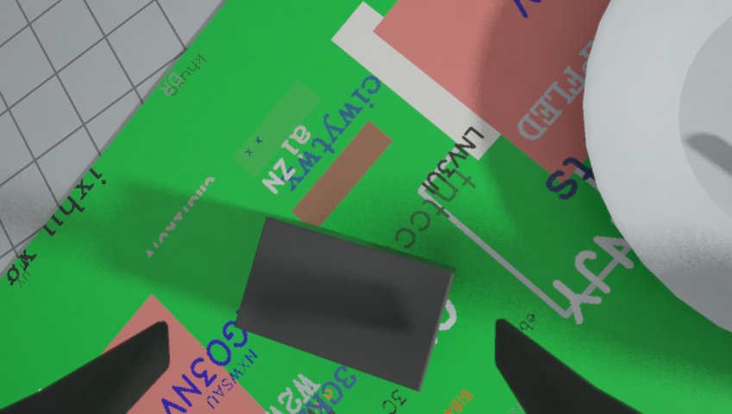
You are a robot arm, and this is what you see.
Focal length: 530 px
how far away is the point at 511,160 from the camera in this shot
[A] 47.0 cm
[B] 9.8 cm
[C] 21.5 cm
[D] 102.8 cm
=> C
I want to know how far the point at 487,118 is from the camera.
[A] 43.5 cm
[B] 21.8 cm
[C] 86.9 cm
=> B
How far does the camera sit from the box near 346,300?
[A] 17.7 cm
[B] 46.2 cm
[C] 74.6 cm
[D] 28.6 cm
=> A
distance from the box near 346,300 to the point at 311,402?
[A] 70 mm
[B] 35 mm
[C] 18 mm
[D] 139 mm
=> A
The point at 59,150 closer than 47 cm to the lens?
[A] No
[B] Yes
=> B
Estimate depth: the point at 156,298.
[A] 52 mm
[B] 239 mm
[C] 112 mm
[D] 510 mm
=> B
